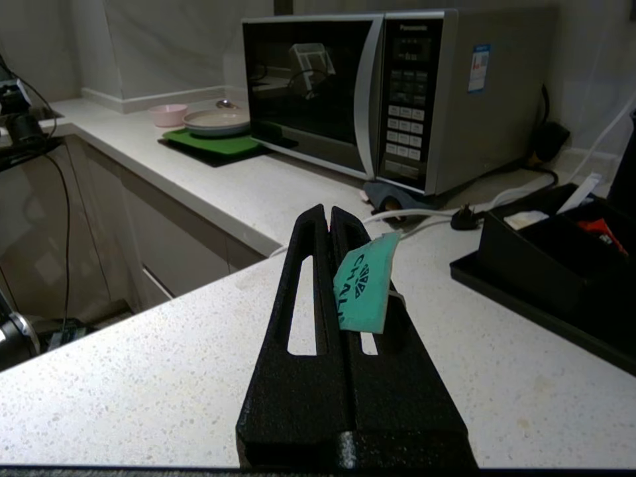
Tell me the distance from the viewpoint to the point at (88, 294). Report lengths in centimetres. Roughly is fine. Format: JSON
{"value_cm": 160}
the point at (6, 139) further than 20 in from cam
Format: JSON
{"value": true}
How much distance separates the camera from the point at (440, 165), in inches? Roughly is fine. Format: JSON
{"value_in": 26}
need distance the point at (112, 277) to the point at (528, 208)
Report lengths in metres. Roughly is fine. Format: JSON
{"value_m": 1.54}
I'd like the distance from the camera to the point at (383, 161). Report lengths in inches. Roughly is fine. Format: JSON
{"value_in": 28}
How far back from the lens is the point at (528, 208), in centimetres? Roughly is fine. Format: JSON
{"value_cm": 52}
